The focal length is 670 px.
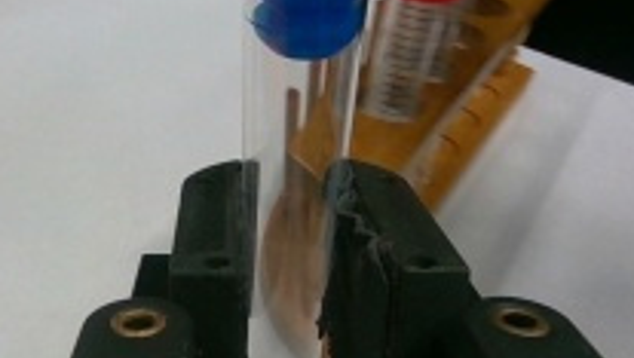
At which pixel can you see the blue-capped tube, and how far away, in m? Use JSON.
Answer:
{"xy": [292, 157], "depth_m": 0.073}

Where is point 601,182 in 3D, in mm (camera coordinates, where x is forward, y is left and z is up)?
(352, -140, -2)

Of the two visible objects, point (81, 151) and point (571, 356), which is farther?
point (81, 151)

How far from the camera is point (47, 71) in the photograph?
34.4cm

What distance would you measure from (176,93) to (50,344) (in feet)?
0.541

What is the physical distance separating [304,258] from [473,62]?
0.582ft

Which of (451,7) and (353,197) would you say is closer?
(353,197)

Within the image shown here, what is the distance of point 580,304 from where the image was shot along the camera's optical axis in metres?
0.286

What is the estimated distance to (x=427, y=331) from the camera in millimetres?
78

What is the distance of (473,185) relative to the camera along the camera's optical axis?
1.093 ft

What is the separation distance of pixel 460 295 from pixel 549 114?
338 mm

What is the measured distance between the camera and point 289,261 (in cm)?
8.3

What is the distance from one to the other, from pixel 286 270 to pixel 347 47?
3.1 centimetres

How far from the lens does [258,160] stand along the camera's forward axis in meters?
0.075

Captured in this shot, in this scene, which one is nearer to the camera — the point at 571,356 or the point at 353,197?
the point at 571,356

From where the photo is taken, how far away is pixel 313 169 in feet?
0.245

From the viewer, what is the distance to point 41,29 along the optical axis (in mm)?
376

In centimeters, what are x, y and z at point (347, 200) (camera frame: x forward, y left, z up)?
(9.3, -0.4, -0.3)
